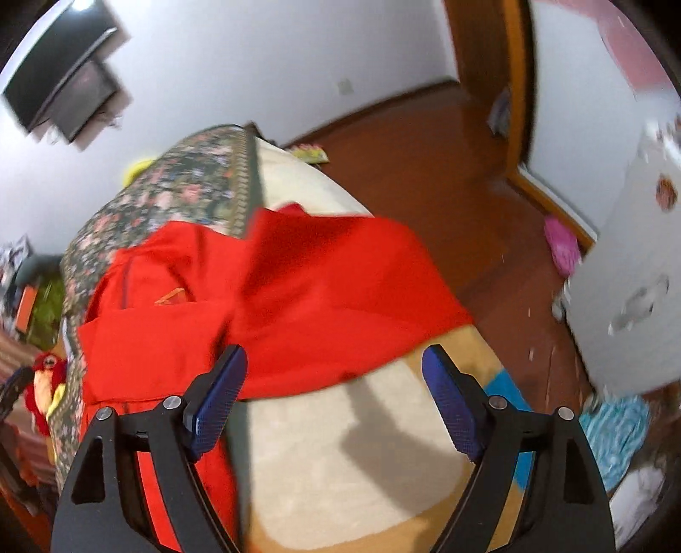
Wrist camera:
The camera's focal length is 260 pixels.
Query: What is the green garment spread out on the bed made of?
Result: The garment spread out on the bed is red, not green, and its material can't be told for certain from the photo.
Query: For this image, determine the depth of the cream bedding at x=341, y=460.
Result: Roughly 15.5 centimetres from the viewpoint.
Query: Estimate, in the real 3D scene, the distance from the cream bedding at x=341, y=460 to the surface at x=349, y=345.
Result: Estimated: 8.9 centimetres.
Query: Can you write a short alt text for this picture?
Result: A two-fingered gripper reaches over a bed with clothing laid on it, in a room with a reddish-brown floor.
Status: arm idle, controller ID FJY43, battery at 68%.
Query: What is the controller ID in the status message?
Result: FJY43
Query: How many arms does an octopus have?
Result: An octopus has eight arms.
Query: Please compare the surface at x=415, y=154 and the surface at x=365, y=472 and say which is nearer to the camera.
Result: That would be the surface at x=365, y=472.
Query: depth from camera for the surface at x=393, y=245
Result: That's 25.7 centimetres.
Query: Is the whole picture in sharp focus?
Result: No, the image looks soft and somewhat blurry, especially toward the background.
